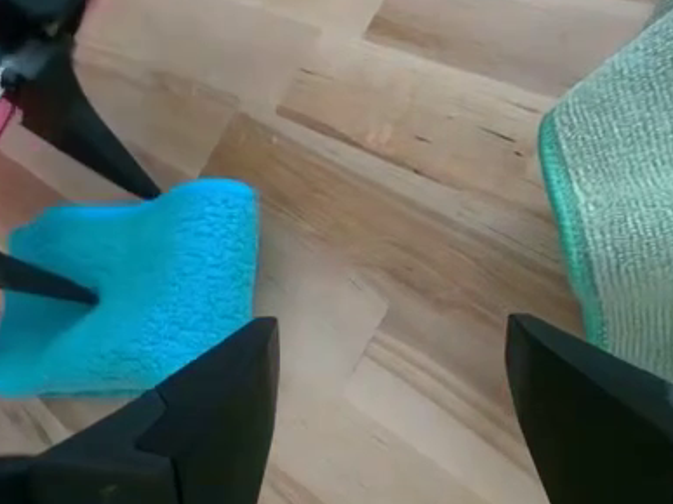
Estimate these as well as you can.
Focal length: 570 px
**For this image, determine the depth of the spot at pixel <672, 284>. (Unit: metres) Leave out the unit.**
0.142

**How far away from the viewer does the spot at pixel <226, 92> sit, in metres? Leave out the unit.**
0.280

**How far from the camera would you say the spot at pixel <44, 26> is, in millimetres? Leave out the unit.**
238

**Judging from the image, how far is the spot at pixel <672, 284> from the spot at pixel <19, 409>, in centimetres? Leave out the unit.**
29.2

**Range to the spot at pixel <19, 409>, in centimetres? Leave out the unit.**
28.4

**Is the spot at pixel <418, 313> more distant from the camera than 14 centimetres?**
yes

